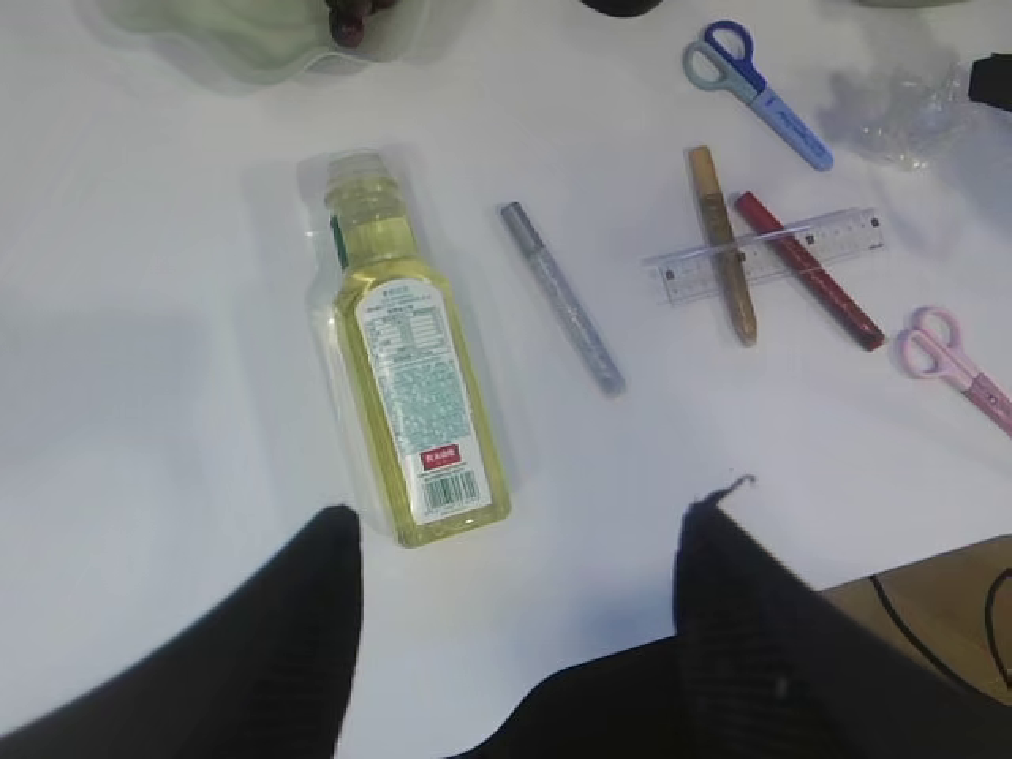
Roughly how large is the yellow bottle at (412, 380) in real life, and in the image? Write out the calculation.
Actual span ≈ 20.1 cm
Edge pixels: (350, 155), (455, 534)
Span in pixels = sqrt((455 - 350)^2 + (534 - 155)^2) = 393 px
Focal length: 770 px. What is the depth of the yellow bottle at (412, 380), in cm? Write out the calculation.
Depth = focal length * actual span / span in pixels = 770 * 20.1 / 393 = 39.4 cm
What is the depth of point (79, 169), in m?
0.42
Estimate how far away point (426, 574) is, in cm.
42.0
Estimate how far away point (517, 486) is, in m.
0.44
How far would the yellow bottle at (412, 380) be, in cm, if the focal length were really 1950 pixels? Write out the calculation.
Depth = focal length * actual span / span in pixels = 1950 * 20.1 / 393 = 99.7 cm
